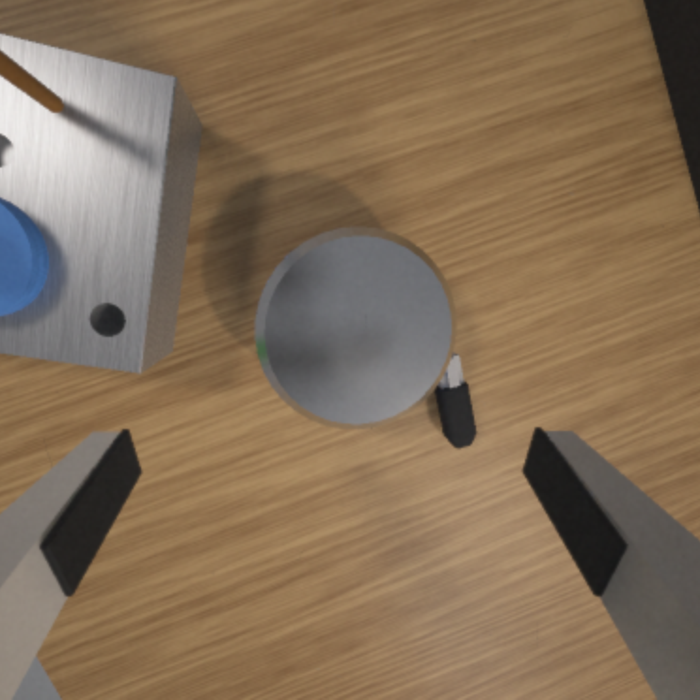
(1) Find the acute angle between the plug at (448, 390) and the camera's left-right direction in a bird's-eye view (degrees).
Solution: 77
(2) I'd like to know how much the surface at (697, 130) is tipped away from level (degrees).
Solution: 90
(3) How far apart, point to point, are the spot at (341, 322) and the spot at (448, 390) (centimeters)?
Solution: 7.1
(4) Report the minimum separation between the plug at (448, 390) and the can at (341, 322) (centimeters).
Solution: 0.4
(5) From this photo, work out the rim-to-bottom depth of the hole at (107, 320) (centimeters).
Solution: 1.8
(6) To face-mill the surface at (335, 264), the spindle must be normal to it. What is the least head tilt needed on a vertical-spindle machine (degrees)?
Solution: 0
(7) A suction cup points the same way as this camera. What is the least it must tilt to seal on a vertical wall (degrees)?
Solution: 75
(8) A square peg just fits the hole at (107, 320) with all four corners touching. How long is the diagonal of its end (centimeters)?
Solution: 1.2
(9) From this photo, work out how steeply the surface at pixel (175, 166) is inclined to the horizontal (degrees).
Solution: 90
